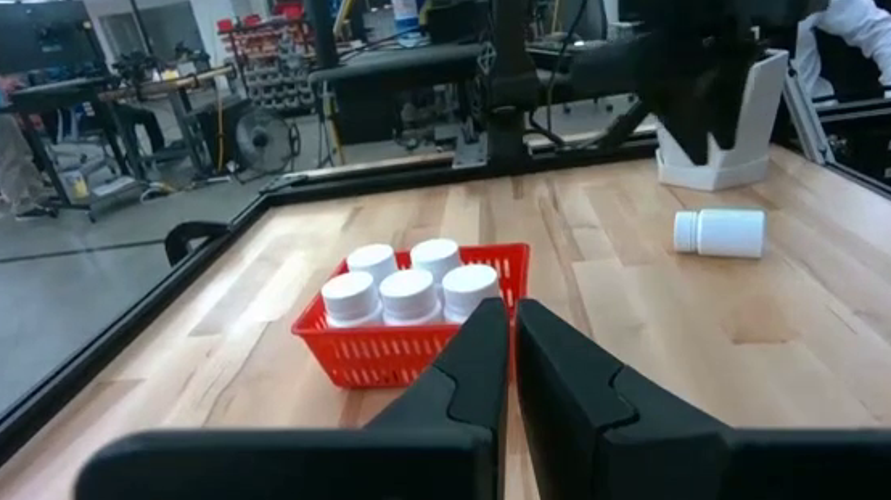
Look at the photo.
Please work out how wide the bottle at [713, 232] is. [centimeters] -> 3.9
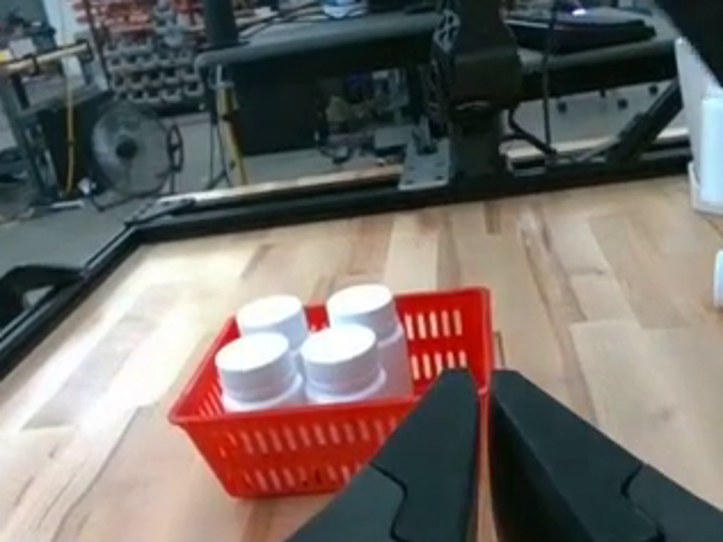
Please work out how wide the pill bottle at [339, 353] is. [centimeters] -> 3.3
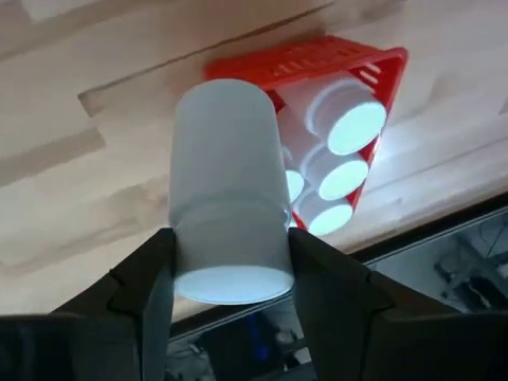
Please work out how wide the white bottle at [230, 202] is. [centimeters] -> 3.7
